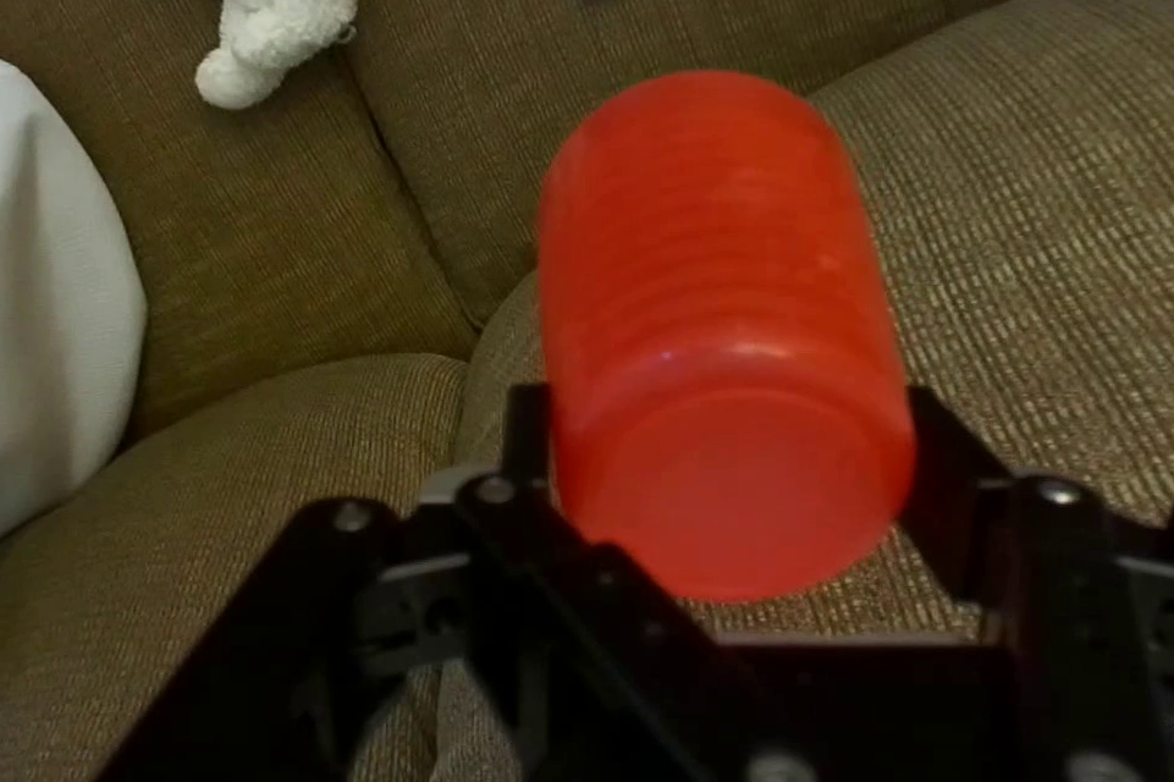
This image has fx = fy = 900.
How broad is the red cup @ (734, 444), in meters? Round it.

approximately 0.06 meters

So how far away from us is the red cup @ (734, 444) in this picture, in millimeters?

approximately 138 millimeters

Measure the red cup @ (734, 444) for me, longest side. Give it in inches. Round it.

approximately 4 inches

